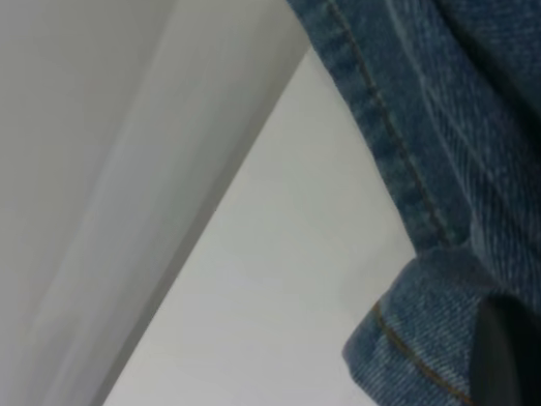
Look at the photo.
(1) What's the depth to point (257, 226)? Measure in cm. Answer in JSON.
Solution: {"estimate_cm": 30.6}
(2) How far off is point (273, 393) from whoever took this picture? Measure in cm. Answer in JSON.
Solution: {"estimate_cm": 30.7}
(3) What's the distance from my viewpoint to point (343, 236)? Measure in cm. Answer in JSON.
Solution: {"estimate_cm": 28.0}
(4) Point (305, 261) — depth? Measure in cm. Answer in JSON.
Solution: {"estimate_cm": 29.2}
